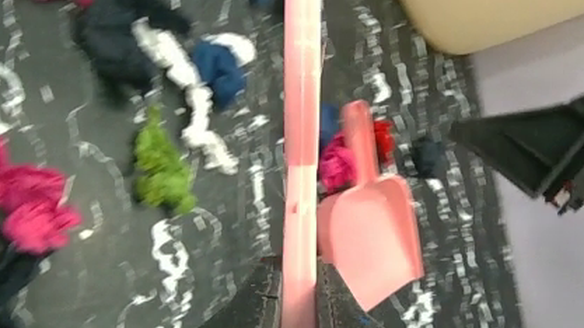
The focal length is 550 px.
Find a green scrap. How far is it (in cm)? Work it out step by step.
Position in the image: (165, 177)
Opposite edges: (138, 133), (179, 213)
Size in pixels = √((179 - 138)² + (213 - 133)²) = 90 px
Actual size ≈ 6.4 cm
Distance from the camera = focal length × actual size / size in pixels = 550 × 6.4 / 90 = 39.1 cm
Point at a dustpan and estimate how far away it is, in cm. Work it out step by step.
Position in the image: (367, 230)
Opposite edges: (343, 106), (380, 302)
Size in pixels = √((380 - 343)² + (302 - 106)²) = 199 px
Actual size ≈ 20.2 cm
Distance from the camera = focal length × actual size / size in pixels = 550 × 20.2 / 199 = 55.8 cm
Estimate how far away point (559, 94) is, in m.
0.771
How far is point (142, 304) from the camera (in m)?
0.380
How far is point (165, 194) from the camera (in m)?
0.391
